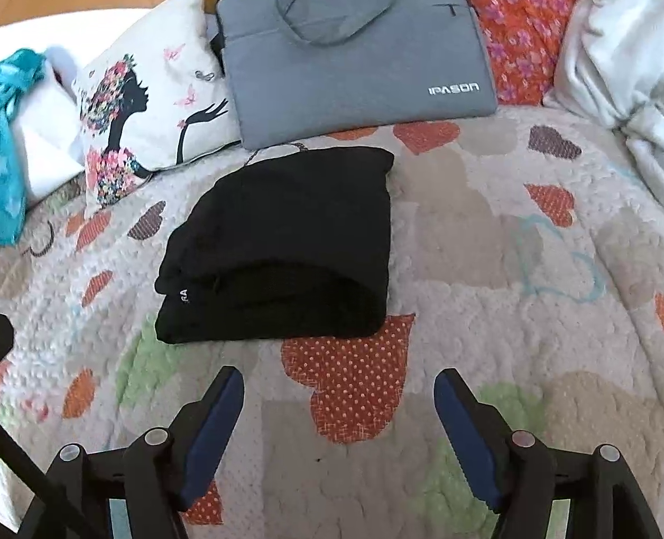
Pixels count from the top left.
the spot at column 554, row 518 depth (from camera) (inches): 3.9
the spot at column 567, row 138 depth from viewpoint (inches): 12.1
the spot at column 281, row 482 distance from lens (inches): 5.9
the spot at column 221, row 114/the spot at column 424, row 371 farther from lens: spot at column 221, row 114
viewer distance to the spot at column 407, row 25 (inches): 13.8
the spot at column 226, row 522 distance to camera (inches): 5.4
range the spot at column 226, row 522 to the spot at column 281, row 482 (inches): 1.7
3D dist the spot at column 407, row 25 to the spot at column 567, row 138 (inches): 10.3
